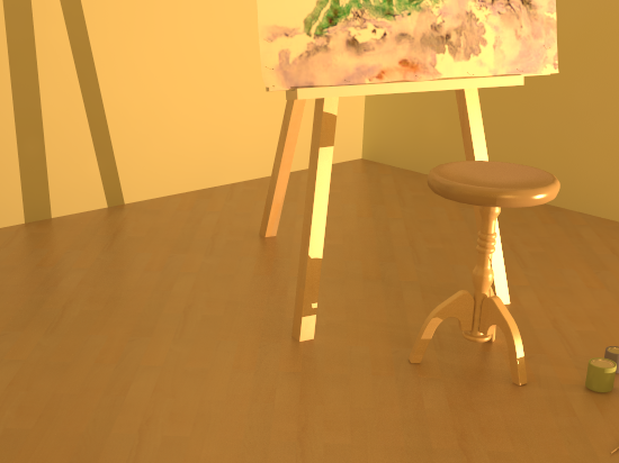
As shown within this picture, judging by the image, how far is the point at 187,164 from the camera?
4558 millimetres

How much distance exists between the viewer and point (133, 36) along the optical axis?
4.20 m

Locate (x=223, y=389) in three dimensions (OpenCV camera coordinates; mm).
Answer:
(-230, 422, 2639)

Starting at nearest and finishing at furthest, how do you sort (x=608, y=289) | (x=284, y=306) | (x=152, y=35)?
1. (x=284, y=306)
2. (x=608, y=289)
3. (x=152, y=35)

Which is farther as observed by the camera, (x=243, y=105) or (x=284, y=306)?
(x=243, y=105)

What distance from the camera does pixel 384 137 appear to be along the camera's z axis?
523 cm

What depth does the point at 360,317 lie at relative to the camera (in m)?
3.17

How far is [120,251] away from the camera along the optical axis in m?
3.73

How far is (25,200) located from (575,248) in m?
2.20

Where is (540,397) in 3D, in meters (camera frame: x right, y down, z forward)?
(0.62, 0.44, 2.67)

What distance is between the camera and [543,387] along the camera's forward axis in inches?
108

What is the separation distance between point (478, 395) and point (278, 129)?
2497mm

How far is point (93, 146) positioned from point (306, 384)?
191 centimetres

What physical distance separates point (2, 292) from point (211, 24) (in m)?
1.74

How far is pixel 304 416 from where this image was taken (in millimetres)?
2507

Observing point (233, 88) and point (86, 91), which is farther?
point (233, 88)

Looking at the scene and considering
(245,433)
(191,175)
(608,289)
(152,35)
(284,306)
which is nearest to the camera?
(245,433)

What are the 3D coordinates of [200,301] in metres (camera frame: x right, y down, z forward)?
(-0.36, 0.23, 3.26)

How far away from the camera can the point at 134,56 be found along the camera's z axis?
423 centimetres

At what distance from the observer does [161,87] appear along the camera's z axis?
436 centimetres

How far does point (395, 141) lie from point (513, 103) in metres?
0.74

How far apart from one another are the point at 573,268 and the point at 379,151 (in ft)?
5.75
